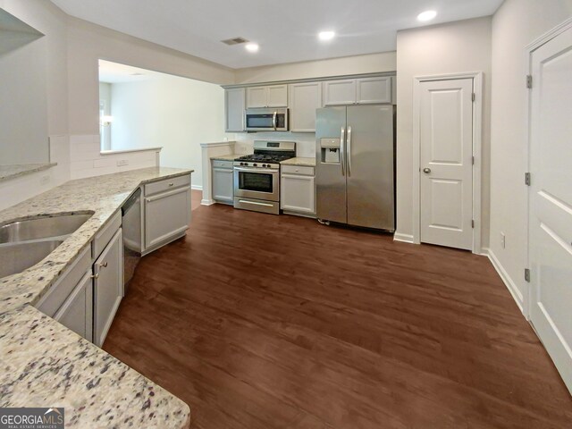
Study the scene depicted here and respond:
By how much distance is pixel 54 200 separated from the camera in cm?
237

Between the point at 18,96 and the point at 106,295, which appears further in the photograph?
the point at 18,96

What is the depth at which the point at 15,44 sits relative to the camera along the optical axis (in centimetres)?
259

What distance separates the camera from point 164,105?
7762 mm

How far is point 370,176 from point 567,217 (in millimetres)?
2726

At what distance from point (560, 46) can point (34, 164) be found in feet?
12.9

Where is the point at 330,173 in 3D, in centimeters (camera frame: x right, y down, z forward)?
(67, -62, 473)

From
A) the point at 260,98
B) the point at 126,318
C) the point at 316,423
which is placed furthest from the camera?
the point at 260,98

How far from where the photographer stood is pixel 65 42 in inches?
125

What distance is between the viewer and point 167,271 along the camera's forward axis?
3.21 m

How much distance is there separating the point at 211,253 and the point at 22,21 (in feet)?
8.59

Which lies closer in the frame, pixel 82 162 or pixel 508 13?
pixel 508 13

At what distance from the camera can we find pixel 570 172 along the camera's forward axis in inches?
67.5

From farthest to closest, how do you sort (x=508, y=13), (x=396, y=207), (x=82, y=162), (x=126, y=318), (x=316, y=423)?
1. (x=396, y=207)
2. (x=82, y=162)
3. (x=508, y=13)
4. (x=126, y=318)
5. (x=316, y=423)

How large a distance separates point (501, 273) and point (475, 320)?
39.0 inches

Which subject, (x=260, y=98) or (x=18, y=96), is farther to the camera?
(x=260, y=98)

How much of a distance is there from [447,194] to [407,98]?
49.8 inches

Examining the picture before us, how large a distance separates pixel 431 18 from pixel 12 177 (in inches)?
164

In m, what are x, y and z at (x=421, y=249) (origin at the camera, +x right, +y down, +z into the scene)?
(1.67, 0.44, 3.84)

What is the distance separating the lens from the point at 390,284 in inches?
117

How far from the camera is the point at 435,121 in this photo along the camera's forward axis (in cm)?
369

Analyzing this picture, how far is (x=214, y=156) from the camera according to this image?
6.13 meters

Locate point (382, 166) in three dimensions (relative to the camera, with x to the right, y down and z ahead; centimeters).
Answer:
(132, -66, 428)
